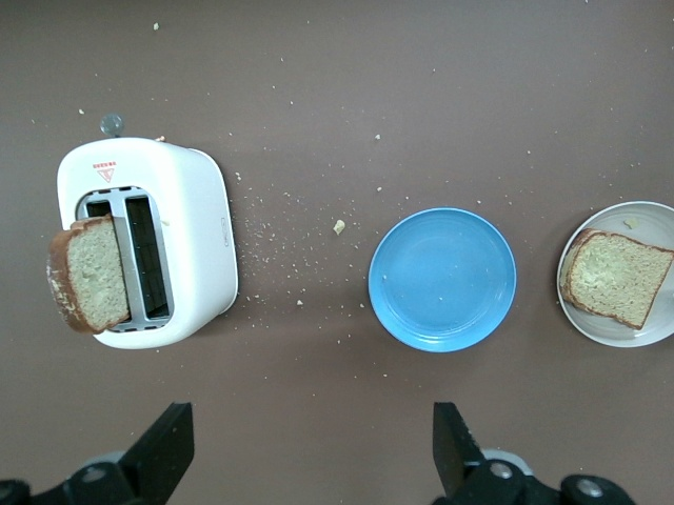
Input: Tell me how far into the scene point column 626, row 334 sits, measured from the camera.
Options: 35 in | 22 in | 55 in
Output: 22 in
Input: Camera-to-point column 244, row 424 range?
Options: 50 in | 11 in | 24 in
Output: 24 in
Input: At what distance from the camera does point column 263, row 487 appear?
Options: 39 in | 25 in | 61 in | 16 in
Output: 25 in
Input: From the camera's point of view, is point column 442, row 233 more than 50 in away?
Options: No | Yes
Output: No
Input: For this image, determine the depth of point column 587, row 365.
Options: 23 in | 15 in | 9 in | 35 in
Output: 23 in
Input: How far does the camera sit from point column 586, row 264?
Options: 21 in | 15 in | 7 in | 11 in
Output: 21 in
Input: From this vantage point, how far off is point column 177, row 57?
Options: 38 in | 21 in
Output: 21 in
